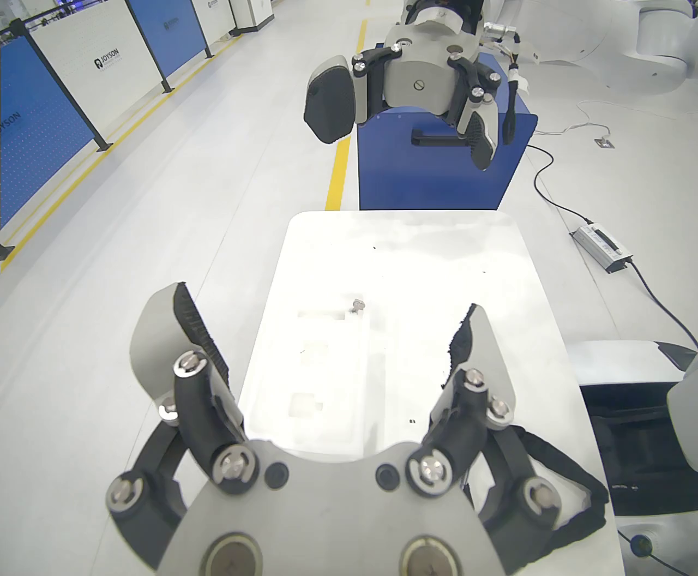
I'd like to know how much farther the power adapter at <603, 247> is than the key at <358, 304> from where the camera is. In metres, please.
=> Approximately 0.69 m.
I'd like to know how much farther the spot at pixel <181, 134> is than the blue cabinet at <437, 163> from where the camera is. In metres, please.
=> Approximately 1.85 m.
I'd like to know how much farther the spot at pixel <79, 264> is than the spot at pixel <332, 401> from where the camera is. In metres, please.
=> Approximately 1.20 m.
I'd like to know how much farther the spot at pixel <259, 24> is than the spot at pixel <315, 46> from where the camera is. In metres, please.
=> Approximately 1.00 m.
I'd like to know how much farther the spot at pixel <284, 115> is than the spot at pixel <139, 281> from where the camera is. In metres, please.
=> Approximately 0.97 m.
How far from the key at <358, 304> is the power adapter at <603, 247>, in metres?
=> Approximately 1.48 m.
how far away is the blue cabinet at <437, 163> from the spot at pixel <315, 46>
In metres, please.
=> Approximately 4.43 m.
